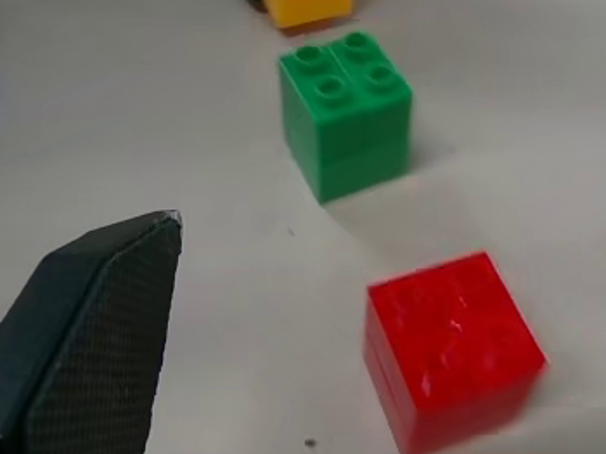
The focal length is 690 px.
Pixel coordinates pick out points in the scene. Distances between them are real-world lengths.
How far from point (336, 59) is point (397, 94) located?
21mm

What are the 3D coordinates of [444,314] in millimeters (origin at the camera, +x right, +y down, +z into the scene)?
(30, 18, 147)

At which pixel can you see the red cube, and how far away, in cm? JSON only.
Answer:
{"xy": [451, 349], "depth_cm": 14.3}

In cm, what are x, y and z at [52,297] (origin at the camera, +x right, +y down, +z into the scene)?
(-2.5, 0.7, 7.2)

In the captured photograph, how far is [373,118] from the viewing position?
186mm

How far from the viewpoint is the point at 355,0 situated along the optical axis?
0.877 ft

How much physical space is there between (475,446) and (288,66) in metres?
0.110

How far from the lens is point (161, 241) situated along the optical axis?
0.093 m

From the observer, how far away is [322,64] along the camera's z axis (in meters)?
0.188

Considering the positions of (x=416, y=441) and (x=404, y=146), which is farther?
(x=404, y=146)

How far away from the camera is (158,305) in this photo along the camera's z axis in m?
0.093

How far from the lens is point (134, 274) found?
0.272 ft

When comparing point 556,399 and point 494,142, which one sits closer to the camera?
point 556,399

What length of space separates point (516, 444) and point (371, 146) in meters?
0.086

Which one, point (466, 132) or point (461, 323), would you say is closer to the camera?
point (461, 323)

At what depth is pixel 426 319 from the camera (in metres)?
0.147

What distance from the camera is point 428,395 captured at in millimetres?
138
